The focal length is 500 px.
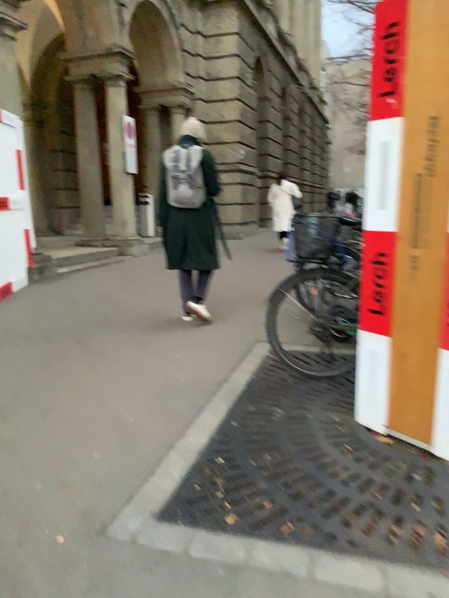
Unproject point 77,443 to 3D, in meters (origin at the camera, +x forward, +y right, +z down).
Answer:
(2.37, -0.70, 0.72)

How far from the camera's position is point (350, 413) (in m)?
2.68

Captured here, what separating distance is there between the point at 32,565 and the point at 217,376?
177cm

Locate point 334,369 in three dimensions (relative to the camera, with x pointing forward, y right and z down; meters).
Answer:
(3.37, 0.75, 0.52)

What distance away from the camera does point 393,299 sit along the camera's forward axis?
2.33 meters

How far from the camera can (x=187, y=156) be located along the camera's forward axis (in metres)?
4.16

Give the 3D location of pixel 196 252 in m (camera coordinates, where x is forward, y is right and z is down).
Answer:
(4.35, -0.24, -0.35)

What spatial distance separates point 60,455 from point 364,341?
5.02 ft

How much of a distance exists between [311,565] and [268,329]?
1706 mm

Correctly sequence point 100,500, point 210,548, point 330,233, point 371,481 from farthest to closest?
point 330,233, point 371,481, point 100,500, point 210,548

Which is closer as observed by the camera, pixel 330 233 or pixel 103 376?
pixel 330 233

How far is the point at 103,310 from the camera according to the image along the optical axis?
191 inches

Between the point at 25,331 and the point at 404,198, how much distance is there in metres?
3.29

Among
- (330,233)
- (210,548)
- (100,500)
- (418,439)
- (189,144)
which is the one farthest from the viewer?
(189,144)

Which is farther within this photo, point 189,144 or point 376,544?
point 189,144

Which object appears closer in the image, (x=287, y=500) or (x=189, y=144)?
(x=287, y=500)

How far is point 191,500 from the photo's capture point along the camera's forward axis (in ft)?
6.37

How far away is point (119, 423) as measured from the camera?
102 inches

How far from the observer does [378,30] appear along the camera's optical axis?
87.3 inches

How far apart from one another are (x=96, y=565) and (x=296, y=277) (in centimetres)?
207

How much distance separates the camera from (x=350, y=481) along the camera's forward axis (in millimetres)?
2082

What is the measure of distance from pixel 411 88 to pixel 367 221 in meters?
0.60

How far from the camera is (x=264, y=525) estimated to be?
1777mm
